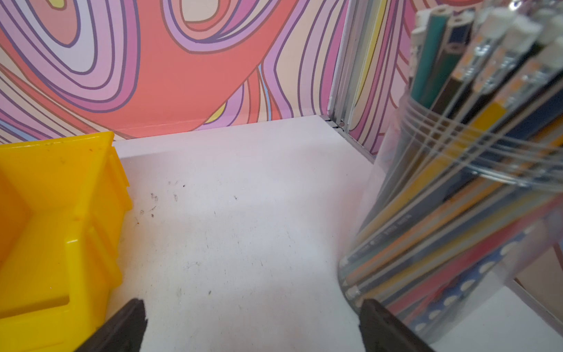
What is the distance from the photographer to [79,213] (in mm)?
139

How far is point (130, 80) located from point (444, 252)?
0.442 meters

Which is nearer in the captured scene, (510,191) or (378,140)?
(510,191)

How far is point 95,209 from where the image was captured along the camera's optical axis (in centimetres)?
15.7

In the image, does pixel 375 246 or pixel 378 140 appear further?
pixel 378 140

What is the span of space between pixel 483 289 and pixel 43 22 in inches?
21.01

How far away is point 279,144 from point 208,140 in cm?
11.9

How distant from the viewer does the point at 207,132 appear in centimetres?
39.6

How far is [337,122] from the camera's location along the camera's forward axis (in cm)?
50.3

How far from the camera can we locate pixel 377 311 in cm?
8.9

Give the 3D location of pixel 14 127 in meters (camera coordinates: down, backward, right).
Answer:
(-0.076, -0.324, -0.439)

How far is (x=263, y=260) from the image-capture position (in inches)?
8.52

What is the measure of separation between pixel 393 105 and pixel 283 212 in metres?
0.265

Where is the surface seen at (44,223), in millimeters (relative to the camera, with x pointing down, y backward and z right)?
(48, -216, -256)

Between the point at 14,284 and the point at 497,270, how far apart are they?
0.343m

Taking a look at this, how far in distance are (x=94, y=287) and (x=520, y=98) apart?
0.745 ft

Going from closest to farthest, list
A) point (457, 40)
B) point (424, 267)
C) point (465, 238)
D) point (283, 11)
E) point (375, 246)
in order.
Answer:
point (457, 40) < point (465, 238) < point (424, 267) < point (375, 246) < point (283, 11)

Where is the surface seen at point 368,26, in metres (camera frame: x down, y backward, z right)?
(-0.237, -0.421, 0.143)

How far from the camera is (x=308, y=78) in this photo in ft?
1.528

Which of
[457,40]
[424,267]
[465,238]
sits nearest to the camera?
[457,40]

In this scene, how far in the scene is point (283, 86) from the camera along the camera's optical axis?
45.5 cm

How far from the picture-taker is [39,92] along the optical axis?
0.316 metres

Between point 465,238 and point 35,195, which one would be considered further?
point 35,195
